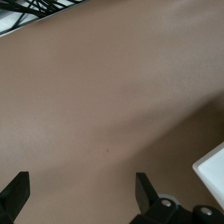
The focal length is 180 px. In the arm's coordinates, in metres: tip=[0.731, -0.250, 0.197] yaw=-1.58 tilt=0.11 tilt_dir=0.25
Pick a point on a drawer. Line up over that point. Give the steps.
Drawer: pixel (223, 177)
Where the gripper would land: (91, 146)
Gap right in the image ≈ 0.166 m
Gap up in the image ≈ -0.017 m
Image right, in the arm's axes = (cos(yaw), sin(yaw)) = (cos(-1.58), sin(-1.58)) = (-0.009, -1.000)
Image up, in the arm's axes = (-sin(yaw), cos(yaw)) = (1.000, -0.009)
Move = gap right * image right + gap up * image up = 0.166 * (-0.009, -1.000) + (-0.017) * (1.000, -0.009) = (-0.018, -0.166) m
Goal = tip + move = (0.731, -0.250) + (-0.018, -0.166) = (0.713, -0.416) m
Length of the move = sqrt((-0.018)^2 + (-0.166)^2) = 0.167 m
Lined up before the move (within 0.02 m)? 0.167 >= 0.02, so no
